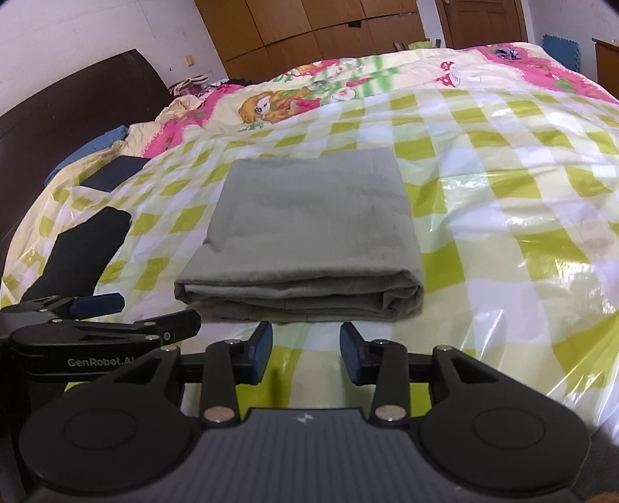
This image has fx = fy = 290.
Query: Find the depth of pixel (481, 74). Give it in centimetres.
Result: 52.9 cm.
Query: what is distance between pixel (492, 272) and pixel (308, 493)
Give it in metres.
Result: 0.206 m.
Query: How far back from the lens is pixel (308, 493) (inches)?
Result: 1.4 in.
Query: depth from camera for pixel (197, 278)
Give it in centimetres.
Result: 21.4 cm.
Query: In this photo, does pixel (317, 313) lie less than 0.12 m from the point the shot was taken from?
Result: No.
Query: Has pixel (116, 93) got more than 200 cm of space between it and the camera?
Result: No.
